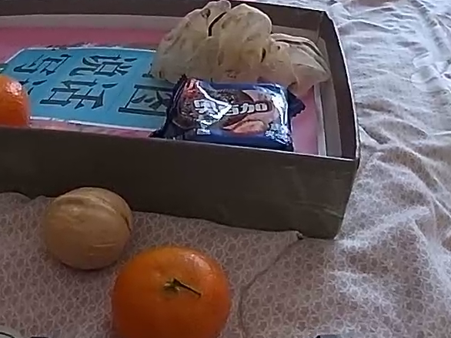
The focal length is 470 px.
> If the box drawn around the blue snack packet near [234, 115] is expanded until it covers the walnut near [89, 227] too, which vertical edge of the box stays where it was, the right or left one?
right
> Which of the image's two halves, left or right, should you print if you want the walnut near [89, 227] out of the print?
right
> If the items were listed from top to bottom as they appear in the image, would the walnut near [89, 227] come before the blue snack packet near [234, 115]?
no
